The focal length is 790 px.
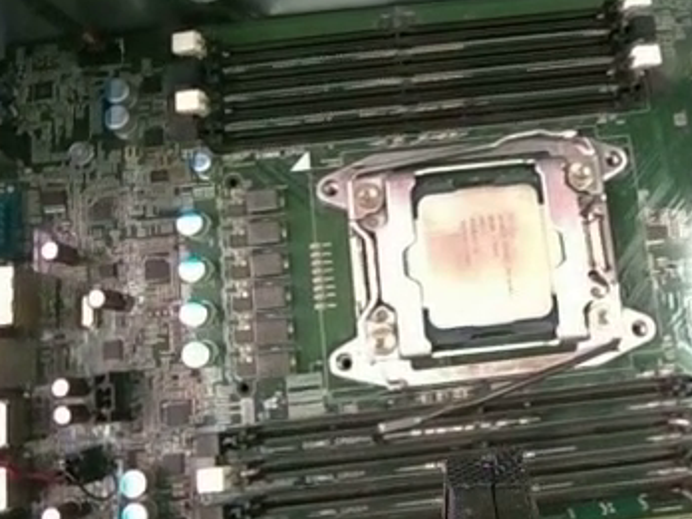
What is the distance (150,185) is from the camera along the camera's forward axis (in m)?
0.27

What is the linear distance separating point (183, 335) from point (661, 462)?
15.3cm

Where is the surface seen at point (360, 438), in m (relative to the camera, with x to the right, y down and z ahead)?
(0.005, 0.054, 0.249)

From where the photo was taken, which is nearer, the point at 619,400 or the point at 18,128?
the point at 619,400

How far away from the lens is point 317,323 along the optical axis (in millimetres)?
257

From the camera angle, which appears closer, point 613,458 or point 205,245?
point 613,458

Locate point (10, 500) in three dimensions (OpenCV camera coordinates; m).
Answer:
(-0.096, 0.069, 0.248)

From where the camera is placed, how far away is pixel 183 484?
0.26 metres

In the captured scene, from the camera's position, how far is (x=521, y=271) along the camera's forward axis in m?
0.24

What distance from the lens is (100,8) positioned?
258 millimetres

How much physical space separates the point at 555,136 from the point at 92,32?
0.15 meters

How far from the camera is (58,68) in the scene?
0.28 metres

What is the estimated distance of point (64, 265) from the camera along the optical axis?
0.879 ft

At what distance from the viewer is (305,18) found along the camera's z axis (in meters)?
0.27

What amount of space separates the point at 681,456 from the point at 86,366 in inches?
7.31

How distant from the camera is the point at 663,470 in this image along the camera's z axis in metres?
0.23

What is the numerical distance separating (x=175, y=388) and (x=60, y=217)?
6.8 centimetres

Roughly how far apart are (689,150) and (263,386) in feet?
0.52

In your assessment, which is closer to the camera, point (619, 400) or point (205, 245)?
point (619, 400)

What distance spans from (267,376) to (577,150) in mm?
123

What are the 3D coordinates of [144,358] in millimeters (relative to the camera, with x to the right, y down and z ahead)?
(-63, 31, 262)
